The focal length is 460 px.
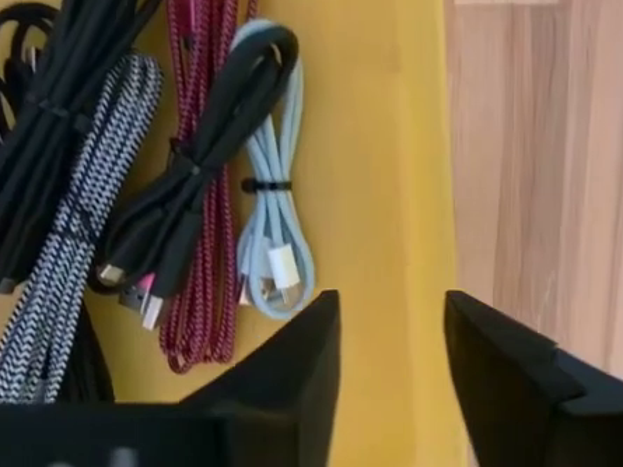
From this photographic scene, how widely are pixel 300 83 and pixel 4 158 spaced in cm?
10.7

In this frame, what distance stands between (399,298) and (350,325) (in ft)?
0.080

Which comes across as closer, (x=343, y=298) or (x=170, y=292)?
(x=170, y=292)

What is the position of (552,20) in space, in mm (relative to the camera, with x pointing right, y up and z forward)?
(97, 86, 171)

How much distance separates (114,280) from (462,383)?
140 mm

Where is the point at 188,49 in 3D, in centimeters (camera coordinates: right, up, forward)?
(-4.6, 7.0, 17.6)

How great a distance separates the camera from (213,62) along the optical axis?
0.573ft

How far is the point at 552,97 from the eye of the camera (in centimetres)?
17.5

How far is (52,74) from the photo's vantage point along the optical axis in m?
0.165

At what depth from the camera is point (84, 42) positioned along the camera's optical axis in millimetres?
165

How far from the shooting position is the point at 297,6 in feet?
0.597

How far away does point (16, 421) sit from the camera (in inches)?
1.44

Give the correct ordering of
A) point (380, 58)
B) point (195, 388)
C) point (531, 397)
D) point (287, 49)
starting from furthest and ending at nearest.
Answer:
point (195, 388), point (380, 58), point (287, 49), point (531, 397)

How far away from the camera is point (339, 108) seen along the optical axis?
0.186 metres

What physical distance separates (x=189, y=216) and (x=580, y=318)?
0.167 metres

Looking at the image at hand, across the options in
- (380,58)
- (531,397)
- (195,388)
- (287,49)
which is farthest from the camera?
(195,388)

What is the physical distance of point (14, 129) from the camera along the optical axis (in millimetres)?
165

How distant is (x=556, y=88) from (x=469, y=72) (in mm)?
36

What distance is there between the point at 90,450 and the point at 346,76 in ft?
0.560

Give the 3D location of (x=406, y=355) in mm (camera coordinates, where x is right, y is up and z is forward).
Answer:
(42, -54, 197)

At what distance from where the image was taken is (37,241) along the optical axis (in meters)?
0.170

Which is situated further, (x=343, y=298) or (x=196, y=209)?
(x=343, y=298)

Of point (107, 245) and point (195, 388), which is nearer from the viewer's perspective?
point (107, 245)
